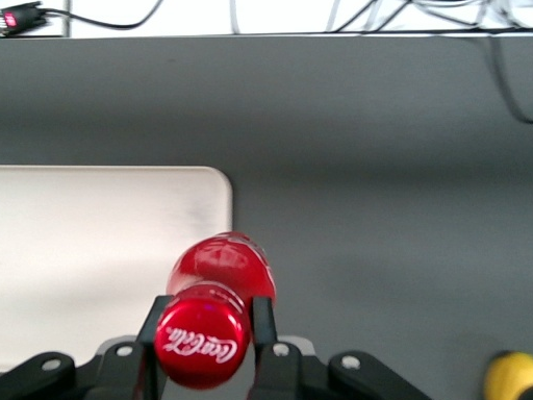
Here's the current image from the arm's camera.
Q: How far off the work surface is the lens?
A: roughly 20.7 inches
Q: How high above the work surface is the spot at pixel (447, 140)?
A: roughly 0.0 inches
